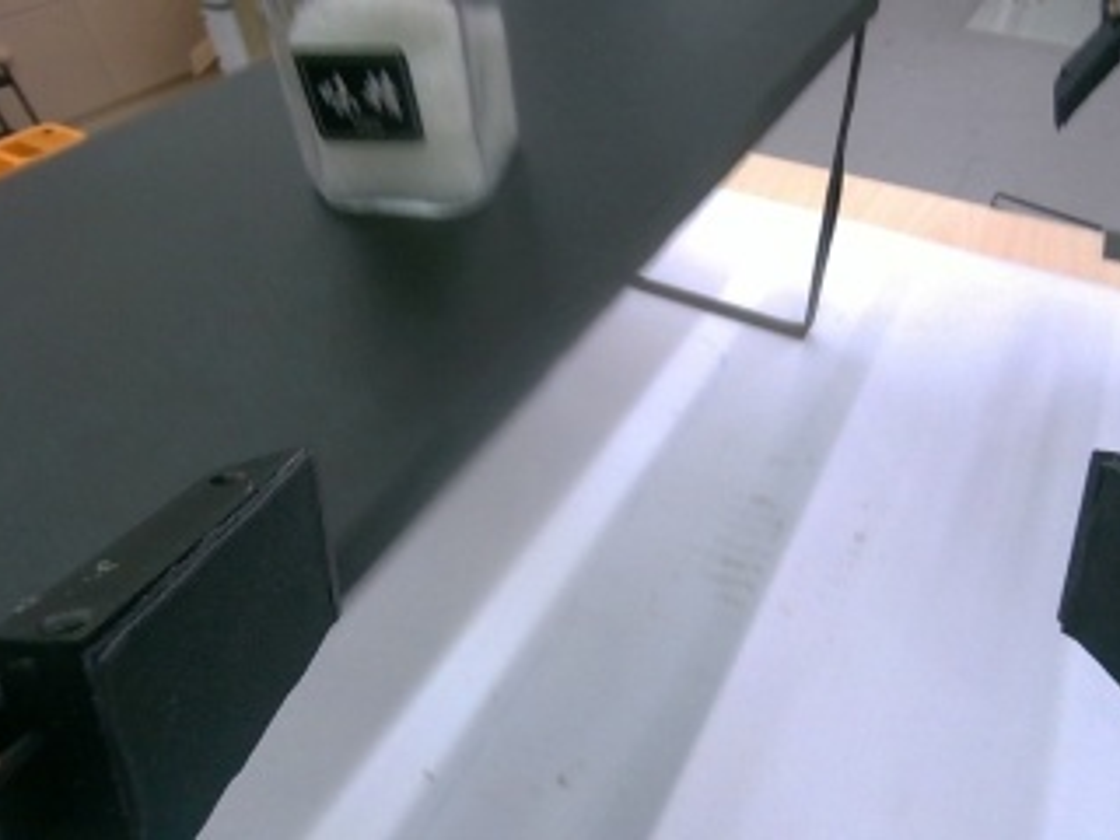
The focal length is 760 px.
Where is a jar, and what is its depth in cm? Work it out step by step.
Position in the image: (393, 64)
Endpoints: (288, 108), (512, 108)
Size in pixels = 512 − 288 = 224 px
True size ≈ 5.8 cm
Depth = focal length × true size ÷ size in pixels = 760 × 5.8 ÷ 224 = 19.7 cm
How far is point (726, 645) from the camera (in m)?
0.323
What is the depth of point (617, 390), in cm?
43.2
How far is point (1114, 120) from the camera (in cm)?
215.6
